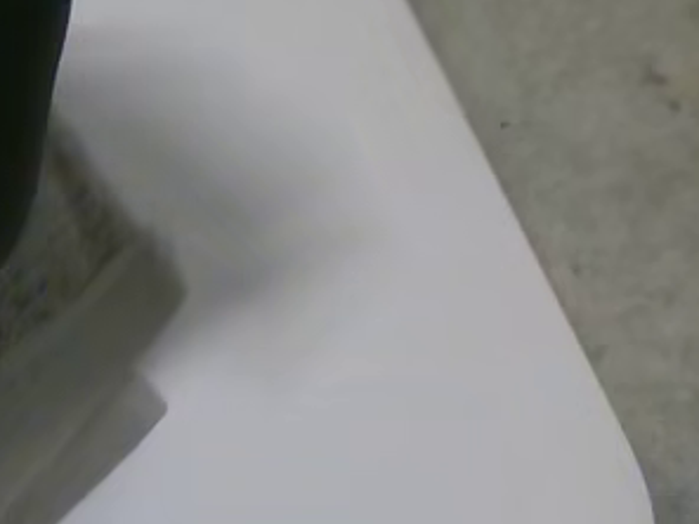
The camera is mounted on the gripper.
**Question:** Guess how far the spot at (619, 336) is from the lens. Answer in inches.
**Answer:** 21.4 inches

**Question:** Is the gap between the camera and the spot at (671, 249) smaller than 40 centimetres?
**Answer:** No

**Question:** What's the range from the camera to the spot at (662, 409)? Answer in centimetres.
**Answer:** 54.9 centimetres

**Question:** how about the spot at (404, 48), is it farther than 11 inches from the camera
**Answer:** Yes

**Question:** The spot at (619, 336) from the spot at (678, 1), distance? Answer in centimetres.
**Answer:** 19.8 centimetres

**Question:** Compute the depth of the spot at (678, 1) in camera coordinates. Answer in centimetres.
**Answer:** 47.7 centimetres

